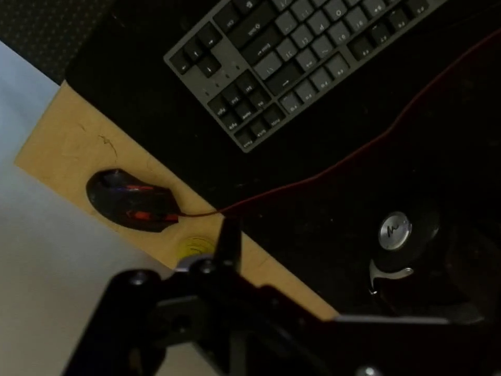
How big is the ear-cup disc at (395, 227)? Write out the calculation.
True span ≈ 4.5 cm
Edge pixels: (384, 249), (403, 213)
Apparent span = sqrt((403 - 384)^2 + (249 - 213)^2) = 41 px
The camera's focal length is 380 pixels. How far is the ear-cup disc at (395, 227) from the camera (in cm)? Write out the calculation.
Distance from the camera = focal length * true span / apparent span = 380 * 4.5 / 41 = 41.7 cm
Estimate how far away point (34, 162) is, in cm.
47.6
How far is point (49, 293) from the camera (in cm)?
73.7
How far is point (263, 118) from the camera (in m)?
0.406
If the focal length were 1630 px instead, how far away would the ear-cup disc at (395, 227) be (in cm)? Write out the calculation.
Distance from the camera = focal length * true span / apparent span = 1630 * 4.5 / 41 = 178.9 cm
